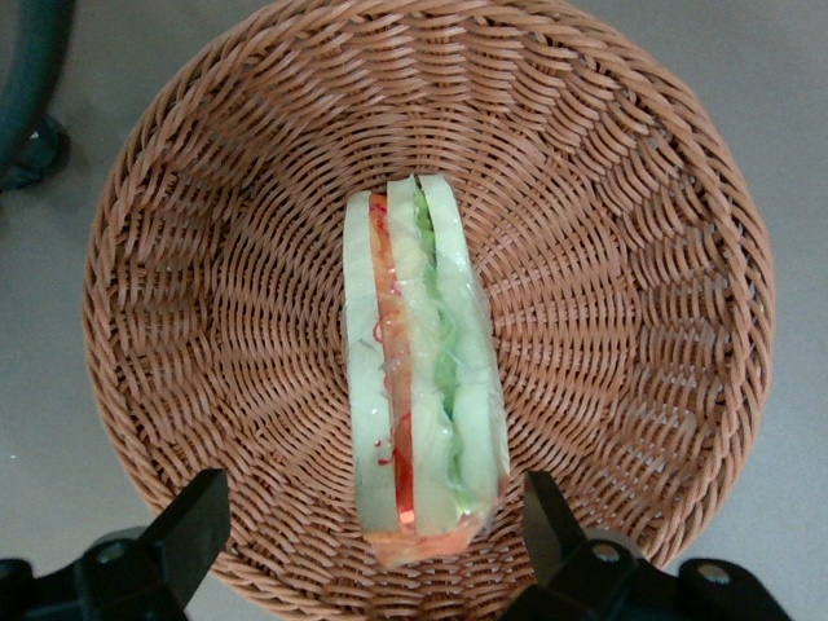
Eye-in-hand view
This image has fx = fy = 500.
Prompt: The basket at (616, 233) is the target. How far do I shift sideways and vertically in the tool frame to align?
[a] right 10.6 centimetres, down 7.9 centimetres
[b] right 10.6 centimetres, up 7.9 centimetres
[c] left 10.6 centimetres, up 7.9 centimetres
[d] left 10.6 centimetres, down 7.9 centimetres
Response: [b] right 10.6 centimetres, up 7.9 centimetres

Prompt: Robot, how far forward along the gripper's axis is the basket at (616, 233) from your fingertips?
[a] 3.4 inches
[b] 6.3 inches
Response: [a] 3.4 inches

